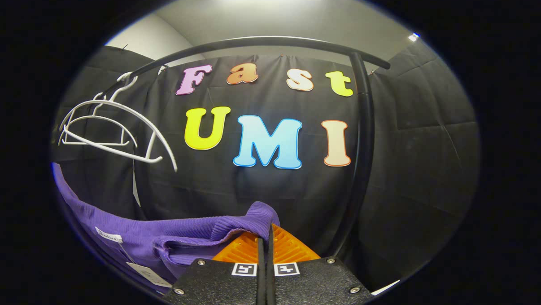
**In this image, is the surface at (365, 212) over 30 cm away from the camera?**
yes

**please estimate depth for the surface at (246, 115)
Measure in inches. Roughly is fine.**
I'd say 33 in.

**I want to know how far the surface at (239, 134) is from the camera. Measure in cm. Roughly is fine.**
Depth: 82 cm.

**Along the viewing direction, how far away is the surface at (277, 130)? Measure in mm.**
Looks like 825 mm.

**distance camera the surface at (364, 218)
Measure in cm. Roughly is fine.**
It's about 64 cm away.

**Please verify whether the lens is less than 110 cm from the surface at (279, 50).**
no

